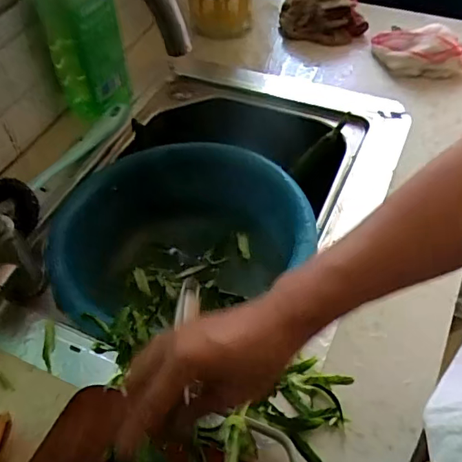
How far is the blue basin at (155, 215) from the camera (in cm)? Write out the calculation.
Opposite edges: (44, 263), (305, 197)
Real span: about 34.6 cm
Apparent span = sqrt((305 - 44)^2 + (263 - 197)^2) = 269 px
Focal length: about 490 px
Distance from the camera = focal length * real span / apparent span = 490 * 34.6 / 269 = 63.0 cm
